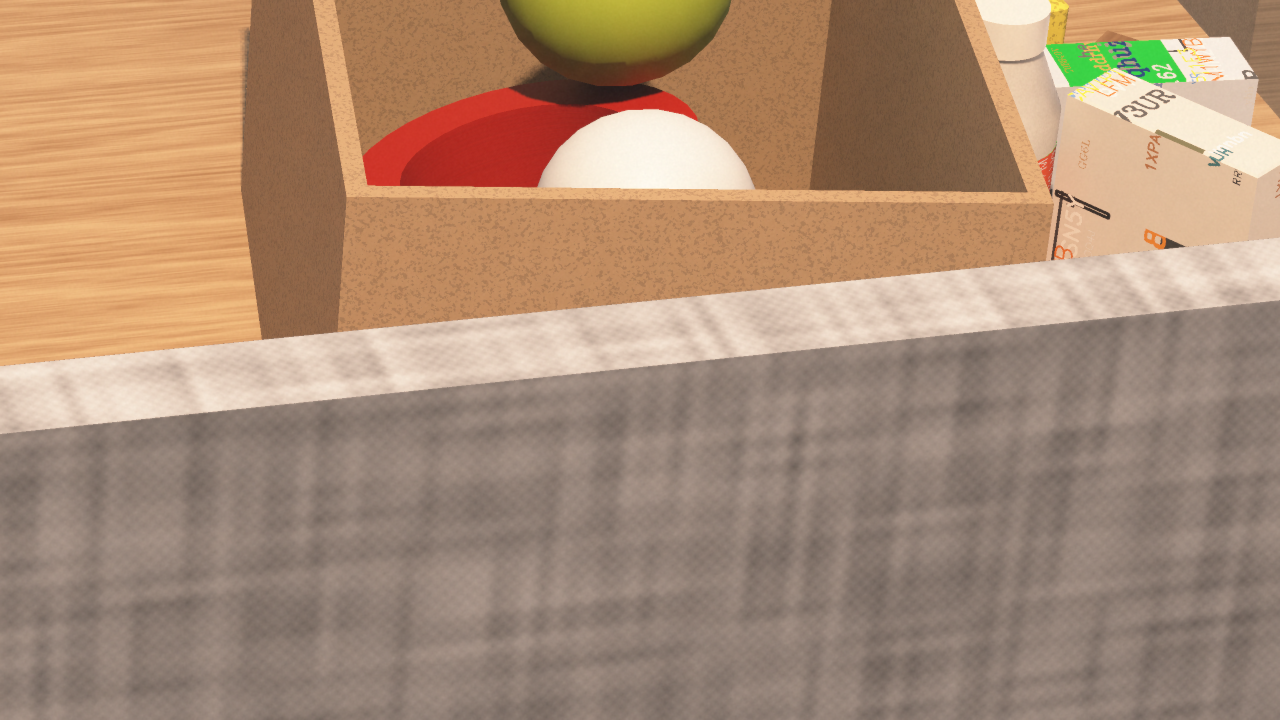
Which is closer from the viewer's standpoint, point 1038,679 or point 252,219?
point 1038,679

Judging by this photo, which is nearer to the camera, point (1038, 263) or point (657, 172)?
point (1038, 263)

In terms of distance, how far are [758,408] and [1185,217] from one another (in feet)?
2.822

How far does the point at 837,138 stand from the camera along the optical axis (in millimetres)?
1832

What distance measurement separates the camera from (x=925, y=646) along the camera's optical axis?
0.961 metres

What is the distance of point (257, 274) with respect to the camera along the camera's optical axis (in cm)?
179.5

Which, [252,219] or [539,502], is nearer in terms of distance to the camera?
[539,502]

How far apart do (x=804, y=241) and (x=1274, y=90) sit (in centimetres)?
148.3

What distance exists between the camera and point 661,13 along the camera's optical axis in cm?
167.2

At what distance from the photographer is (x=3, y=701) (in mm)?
902

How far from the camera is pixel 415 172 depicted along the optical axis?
66.84 inches

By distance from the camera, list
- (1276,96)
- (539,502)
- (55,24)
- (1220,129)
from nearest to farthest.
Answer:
(539,502) < (1220,129) < (55,24) < (1276,96)

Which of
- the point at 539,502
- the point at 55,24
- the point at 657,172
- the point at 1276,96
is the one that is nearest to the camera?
the point at 539,502

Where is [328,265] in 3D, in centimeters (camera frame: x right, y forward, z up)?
(-8.9, 156.7, 2.7)

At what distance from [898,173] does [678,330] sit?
2.684 feet

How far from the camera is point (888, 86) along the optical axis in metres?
1.749

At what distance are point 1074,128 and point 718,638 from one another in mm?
855

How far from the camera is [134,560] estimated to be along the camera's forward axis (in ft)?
2.939

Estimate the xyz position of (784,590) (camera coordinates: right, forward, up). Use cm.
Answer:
(2.5, 94.4, -4.0)

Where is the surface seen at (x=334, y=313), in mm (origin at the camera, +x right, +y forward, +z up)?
(-86, 1550, 13)

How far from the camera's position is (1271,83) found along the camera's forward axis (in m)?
2.991

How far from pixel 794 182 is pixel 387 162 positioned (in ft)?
0.739

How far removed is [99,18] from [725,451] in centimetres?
106.1
